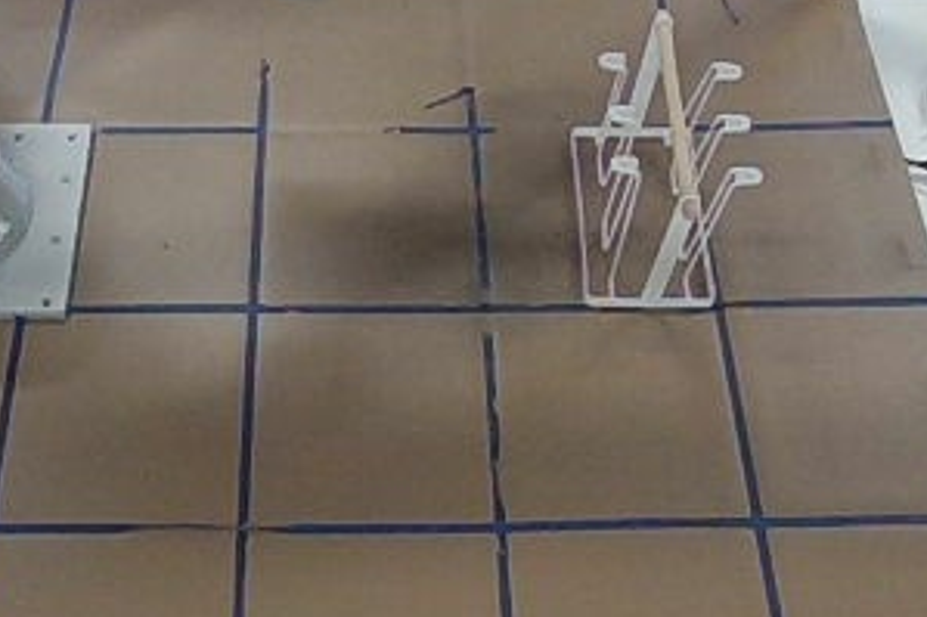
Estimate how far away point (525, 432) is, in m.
1.109
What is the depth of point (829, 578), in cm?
103.0
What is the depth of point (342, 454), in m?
1.098
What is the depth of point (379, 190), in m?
1.257
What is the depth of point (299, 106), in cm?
131.0
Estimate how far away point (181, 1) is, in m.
1.395
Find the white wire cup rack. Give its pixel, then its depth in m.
(649, 206), 1.232 m
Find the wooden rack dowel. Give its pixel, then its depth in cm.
(683, 165), 104.7 cm
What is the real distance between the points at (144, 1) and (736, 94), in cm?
71.4
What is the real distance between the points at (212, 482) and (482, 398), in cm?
27.4
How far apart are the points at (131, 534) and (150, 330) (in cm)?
22.2
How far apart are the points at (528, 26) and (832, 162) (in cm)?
38.5
